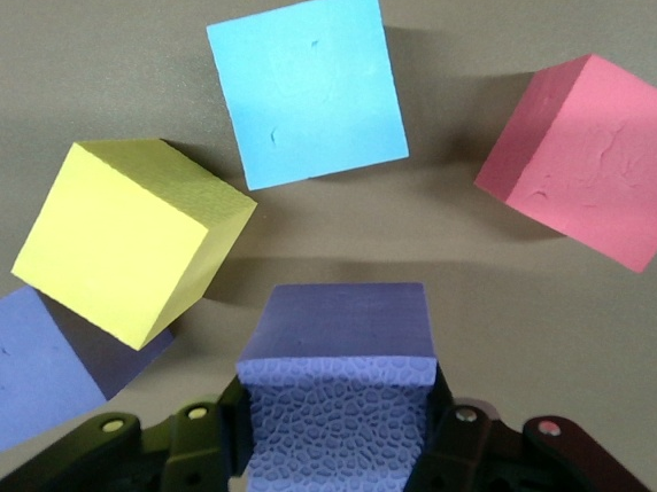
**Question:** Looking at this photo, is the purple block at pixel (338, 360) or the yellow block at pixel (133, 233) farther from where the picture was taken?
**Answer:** yellow block

